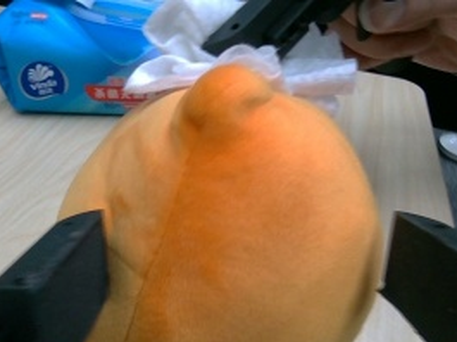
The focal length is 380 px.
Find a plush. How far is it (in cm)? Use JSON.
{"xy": [223, 178], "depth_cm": 8.1}
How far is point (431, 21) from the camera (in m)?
0.180
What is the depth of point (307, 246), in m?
0.082
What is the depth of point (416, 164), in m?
0.288
